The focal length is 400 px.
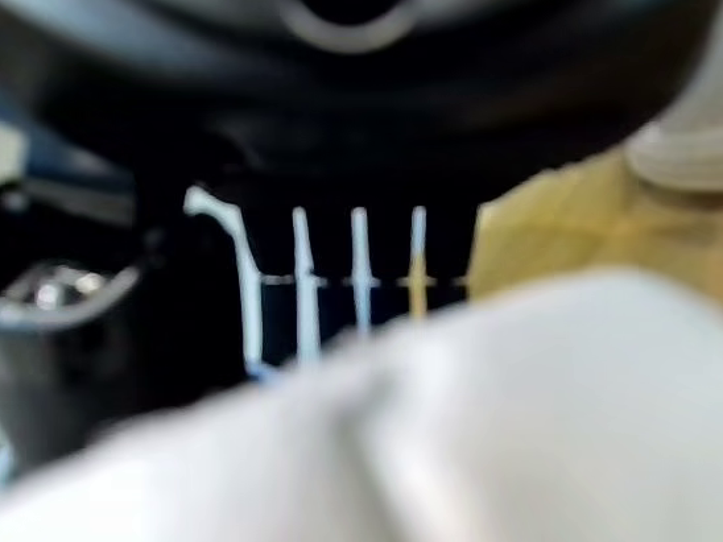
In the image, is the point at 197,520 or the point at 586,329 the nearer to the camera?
the point at 197,520

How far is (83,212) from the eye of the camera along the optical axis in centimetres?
6.4

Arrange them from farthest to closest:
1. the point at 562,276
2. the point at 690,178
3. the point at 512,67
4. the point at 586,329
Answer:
1. the point at 562,276
2. the point at 690,178
3. the point at 586,329
4. the point at 512,67

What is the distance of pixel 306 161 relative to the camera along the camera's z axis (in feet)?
0.204

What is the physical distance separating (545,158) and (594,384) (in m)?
0.083

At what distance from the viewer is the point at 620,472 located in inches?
3.73

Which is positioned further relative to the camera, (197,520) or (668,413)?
(668,413)

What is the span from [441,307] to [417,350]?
0.060 ft

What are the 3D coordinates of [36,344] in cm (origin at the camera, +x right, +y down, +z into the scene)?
(-4.5, 1.0, 5.8)

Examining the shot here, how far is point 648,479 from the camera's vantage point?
3.64 inches

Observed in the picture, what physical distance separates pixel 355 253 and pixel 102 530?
0.254 ft

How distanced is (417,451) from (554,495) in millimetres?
35

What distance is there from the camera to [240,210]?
9.5 centimetres

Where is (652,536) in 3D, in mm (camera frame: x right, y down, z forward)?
(68, 62, 86)

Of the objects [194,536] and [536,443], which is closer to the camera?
[194,536]

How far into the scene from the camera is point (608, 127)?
0.060 metres

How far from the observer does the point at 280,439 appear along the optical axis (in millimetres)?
90

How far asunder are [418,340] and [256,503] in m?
0.060

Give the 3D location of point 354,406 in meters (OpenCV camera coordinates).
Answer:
(-0.002, 0.036, 0.106)

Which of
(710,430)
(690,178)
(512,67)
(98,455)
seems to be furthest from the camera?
(690,178)

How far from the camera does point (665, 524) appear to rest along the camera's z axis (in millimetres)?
87

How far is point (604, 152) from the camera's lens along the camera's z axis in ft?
0.214

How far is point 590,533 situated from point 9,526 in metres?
0.120
